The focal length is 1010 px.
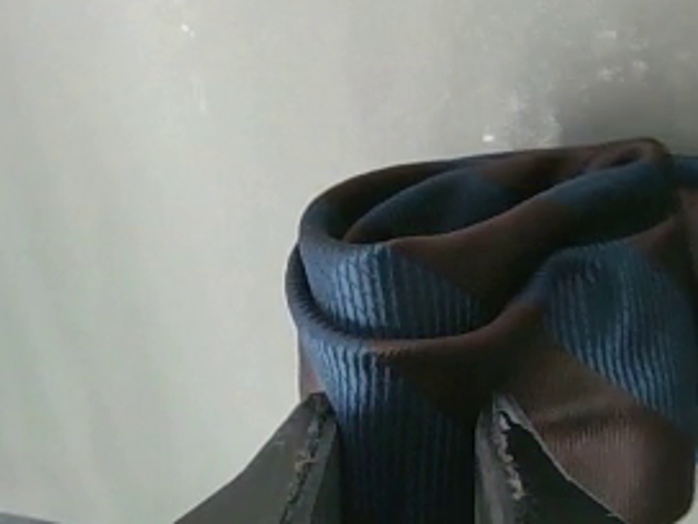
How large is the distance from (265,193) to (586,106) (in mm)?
92

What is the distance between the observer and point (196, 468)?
0.30 m

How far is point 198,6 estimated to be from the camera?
24.7 cm

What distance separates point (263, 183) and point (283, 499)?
15.3cm

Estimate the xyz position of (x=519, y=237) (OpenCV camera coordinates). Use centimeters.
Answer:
(2.3, -0.3, 13.7)

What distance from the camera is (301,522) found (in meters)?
0.10

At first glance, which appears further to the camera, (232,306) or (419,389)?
(232,306)

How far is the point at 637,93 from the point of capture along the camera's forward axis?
0.18 m

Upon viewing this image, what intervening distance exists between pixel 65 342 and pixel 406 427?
233 mm

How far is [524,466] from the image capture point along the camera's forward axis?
0.11 meters

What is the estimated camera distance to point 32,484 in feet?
1.25

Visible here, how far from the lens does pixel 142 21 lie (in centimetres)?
26.4

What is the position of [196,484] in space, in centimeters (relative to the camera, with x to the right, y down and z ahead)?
(-4.6, 6.7, 30.4)

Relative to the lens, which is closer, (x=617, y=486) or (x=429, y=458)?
(x=429, y=458)

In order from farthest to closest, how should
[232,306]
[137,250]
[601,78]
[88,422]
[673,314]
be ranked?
[88,422]
[137,250]
[232,306]
[601,78]
[673,314]

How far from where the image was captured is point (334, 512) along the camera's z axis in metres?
0.12

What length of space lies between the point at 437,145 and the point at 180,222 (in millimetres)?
93

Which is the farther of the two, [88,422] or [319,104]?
[88,422]

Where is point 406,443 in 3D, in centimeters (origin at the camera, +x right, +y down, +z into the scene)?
(0.7, 2.3, 12.5)

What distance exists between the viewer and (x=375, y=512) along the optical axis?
0.13 metres

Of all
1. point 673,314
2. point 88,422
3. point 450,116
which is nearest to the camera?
point 673,314

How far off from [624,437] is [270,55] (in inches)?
5.04
